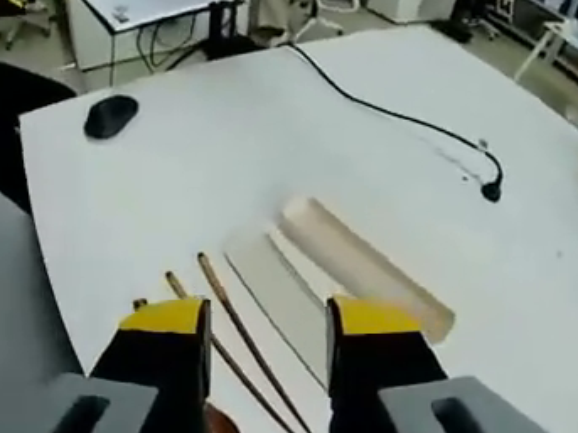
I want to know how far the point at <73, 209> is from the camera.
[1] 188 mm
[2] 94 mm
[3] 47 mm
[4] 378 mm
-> 4
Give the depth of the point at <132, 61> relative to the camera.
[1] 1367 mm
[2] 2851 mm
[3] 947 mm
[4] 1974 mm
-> 4
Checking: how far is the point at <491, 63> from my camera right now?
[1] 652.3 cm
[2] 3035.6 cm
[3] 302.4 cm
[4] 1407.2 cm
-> 3
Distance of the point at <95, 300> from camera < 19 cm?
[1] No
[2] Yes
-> 1
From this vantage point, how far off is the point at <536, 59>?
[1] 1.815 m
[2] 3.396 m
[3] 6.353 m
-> 2
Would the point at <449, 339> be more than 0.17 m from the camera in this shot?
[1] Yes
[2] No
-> 1
